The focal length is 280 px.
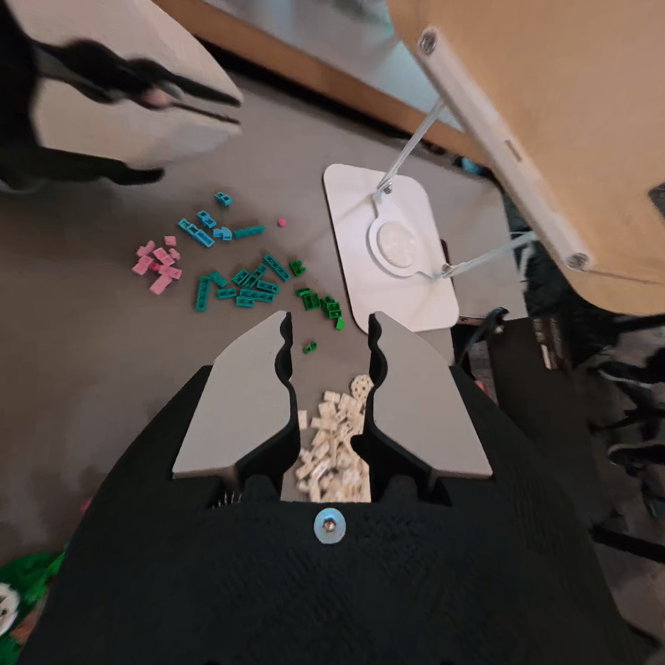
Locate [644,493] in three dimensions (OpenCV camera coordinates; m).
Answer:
(1.978, 1.024, 1.772)

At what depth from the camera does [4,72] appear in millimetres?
119

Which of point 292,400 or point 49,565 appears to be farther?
point 49,565

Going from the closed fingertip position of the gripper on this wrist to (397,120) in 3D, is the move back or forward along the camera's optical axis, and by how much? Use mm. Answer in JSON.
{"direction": "forward", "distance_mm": 246}

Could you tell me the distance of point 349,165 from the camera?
1.182 ft

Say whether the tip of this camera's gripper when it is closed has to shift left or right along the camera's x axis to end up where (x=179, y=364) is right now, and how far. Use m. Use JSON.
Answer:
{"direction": "left", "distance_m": 0.126}

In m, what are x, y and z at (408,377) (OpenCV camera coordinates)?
(0.024, 0.014, 0.088)

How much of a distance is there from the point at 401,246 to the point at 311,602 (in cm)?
35.9

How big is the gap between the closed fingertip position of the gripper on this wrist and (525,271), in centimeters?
188.5

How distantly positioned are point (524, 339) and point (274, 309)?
0.354 m

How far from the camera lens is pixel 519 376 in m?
0.392

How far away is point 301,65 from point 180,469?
42.5cm

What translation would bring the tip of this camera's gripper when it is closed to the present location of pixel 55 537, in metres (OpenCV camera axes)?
(-0.176, 0.138, 0.033)

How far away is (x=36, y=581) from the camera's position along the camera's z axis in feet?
0.534

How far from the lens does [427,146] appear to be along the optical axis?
46.3 centimetres

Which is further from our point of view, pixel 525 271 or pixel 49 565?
pixel 525 271

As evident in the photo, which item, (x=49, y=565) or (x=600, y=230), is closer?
(x=49, y=565)

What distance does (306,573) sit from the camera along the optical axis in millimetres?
44

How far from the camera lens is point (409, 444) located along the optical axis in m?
0.068

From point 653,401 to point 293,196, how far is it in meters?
2.431

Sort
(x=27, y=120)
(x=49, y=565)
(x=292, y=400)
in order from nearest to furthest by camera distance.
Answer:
(x=292, y=400) → (x=27, y=120) → (x=49, y=565)

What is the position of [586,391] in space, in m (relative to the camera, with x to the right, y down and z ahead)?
(1.556, 0.364, 1.711)

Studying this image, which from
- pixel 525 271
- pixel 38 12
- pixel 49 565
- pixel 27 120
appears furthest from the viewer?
pixel 525 271

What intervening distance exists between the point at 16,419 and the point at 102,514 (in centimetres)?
20.8

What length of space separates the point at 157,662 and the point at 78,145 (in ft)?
0.600

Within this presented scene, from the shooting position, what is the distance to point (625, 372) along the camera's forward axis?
164.0 centimetres

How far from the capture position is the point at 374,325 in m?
0.117
